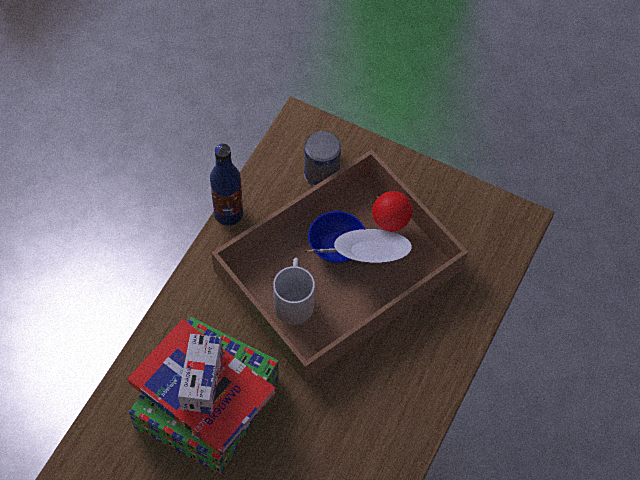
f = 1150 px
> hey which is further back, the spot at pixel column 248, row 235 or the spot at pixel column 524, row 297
The spot at pixel column 524, row 297
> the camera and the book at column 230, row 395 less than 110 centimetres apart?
Nope
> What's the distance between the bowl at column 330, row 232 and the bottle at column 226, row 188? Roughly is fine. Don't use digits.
Twenty-five centimetres
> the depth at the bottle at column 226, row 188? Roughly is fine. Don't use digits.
Two hundred twenty-two centimetres
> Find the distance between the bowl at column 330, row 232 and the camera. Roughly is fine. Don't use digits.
Two hundred thirty-three centimetres
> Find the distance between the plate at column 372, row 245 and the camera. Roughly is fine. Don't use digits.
Two hundred twenty-six centimetres
